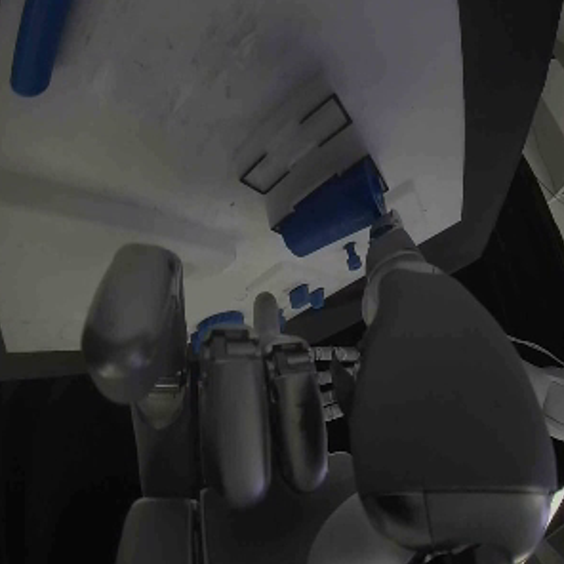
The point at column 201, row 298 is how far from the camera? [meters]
About 0.241 m.
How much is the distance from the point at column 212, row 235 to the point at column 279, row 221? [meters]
About 0.047 m.
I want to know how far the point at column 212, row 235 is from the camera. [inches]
About 6.5 in.
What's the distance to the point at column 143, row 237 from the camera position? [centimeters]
About 12.7 cm.
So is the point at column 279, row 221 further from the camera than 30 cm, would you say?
No.
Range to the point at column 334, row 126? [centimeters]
About 10.7 cm.
